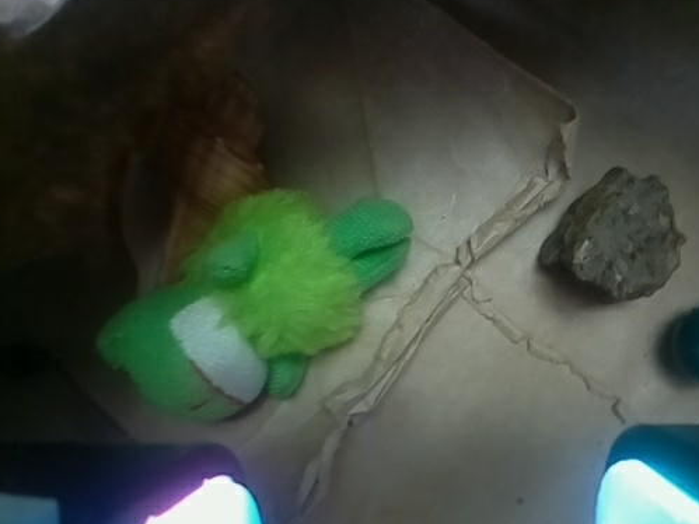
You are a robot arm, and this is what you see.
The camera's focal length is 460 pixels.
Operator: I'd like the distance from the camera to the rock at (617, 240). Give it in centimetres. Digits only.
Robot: 11.3
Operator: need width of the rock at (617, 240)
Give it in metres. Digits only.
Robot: 0.032
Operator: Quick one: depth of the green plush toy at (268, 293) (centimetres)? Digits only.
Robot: 10.2
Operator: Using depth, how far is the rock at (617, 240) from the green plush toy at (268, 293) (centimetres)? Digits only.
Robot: 8.5
